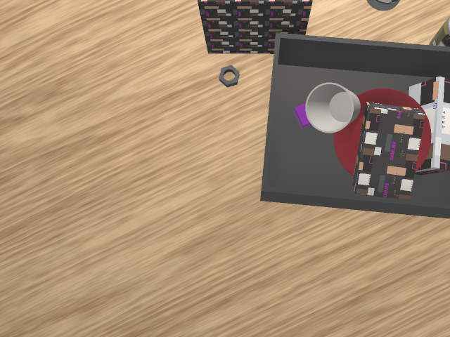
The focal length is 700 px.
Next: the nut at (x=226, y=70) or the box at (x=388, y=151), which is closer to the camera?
The box.
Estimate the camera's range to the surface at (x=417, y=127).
1.26 m.
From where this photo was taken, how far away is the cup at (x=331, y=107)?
1.35 m.
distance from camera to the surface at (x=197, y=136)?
1.47 m.
